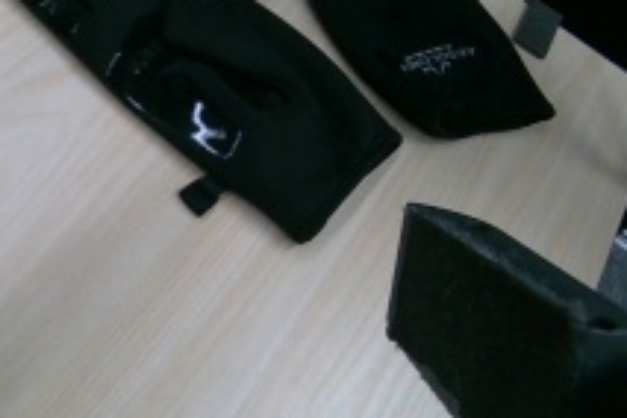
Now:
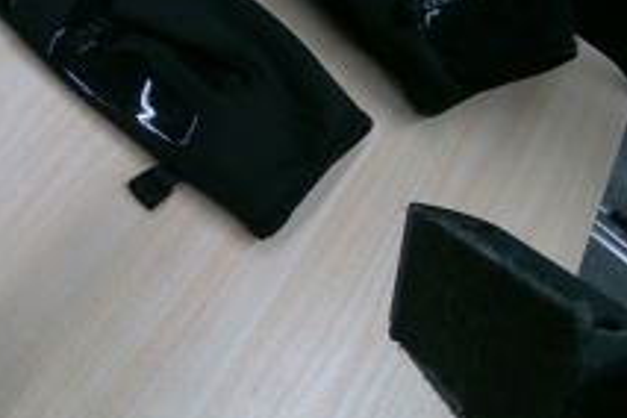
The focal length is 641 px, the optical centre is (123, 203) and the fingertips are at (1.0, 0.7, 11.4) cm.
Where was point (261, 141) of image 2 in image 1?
[299, 155]
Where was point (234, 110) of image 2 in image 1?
[274, 126]
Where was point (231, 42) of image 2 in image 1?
[270, 65]
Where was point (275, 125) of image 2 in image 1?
[312, 140]
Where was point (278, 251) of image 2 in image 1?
[315, 254]
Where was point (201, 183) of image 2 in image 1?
[245, 193]
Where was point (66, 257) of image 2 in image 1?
[124, 257]
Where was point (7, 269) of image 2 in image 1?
[72, 267]
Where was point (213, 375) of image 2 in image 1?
[257, 364]
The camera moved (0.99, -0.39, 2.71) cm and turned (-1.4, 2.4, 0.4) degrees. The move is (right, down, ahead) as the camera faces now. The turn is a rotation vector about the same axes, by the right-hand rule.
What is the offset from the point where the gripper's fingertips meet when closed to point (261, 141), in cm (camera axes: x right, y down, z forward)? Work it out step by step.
In image 1: (299, 155)
Lens distortion: small
Without the rotation = (299, 155) rotated by (1.4, -2.4, -0.4) degrees = (270, 139)
Shift in x = 270 - 261 = 9 px, too small to triangulate
Depth by eye ~ 24.9 cm
Right of the camera = (x - centre x) * depth / focal length = (261 - 123) * 24.9 / 641 = 5.4 cm
Down from the camera = (y - centre y) * depth / focal length = (141 - 203) * 24.9 / 641 = -2.4 cm
Offset = (right, down, depth) - fingertips = (5.4, -2.4, 24.9) - (1.0, 0.7, 11.4) = (4.4, -3.1, 13.5) cm
If I closed now, would that point be between the fingertips? no
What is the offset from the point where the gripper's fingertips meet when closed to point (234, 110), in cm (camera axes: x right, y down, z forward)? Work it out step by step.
In image 1: (274, 126)
Lens distortion: small
Without the rotation = (274, 126) rotated by (1.4, -2.4, -0.4) degrees = (246, 110)
Shift in x = 246 - 234 = 12 px
Pixels from centre = 246 - 123 = 123 px
Depth = (focal length * move right - pixels from centre * move ahead) / shift = (641 * 0.99 - 123 * 2.71) / 12 = (634.59 - 333.33) / 12 = 301.26 / 12 = 25.1 cm
Right of the camera = (x - centre x) * depth / focal length = (234 - 123) * 25.1 / 641 = 4.3 cm
Down from the camera = (y - centre y) * depth / focal length = (110 - 203) * 25.1 / 641 = -3.6 cm
Offset = (right, down, depth) - fingertips = (4.3, -3.6, 25.1) - (1.0, 0.7, 11.4) = (3.3, -4.3, 13.7) cm
If I closed now, would that point be between the fingertips? no
